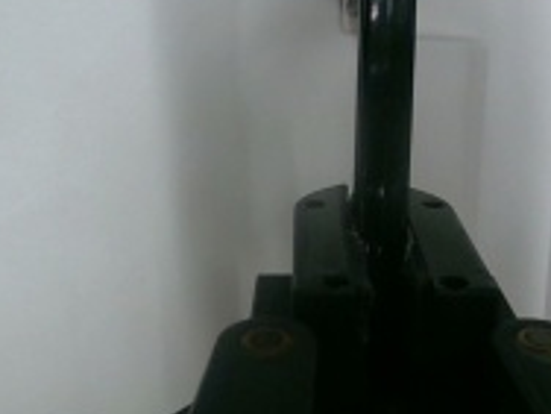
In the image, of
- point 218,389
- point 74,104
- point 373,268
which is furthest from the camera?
point 74,104

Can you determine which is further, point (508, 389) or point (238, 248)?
point (238, 248)

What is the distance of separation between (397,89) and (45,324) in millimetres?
146

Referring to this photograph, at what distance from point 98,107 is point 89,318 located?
6.3cm

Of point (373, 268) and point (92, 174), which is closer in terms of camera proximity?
point (373, 268)

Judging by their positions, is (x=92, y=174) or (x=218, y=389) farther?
(x=92, y=174)

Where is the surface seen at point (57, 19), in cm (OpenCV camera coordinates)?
(-5.9, -5.1, 17.6)

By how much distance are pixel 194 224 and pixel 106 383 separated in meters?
0.056

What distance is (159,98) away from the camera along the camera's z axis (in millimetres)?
184

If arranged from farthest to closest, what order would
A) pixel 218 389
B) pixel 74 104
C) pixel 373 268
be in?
pixel 74 104 > pixel 373 268 > pixel 218 389

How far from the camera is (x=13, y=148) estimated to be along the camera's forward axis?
0.182 meters

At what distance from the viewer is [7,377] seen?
0.637ft

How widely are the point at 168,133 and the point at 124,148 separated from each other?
0.013 m

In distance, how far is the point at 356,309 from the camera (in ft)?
0.255

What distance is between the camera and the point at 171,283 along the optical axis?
0.194 meters

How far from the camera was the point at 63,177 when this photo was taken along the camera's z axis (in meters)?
0.185

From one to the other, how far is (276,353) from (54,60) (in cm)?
13.5

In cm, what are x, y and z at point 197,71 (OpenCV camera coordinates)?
(-2.2, -3.8, 18.3)

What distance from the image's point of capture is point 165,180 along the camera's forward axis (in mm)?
188

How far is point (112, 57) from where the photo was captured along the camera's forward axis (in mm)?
180

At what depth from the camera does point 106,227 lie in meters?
0.189

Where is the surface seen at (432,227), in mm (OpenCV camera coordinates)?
(23, 3, 94)
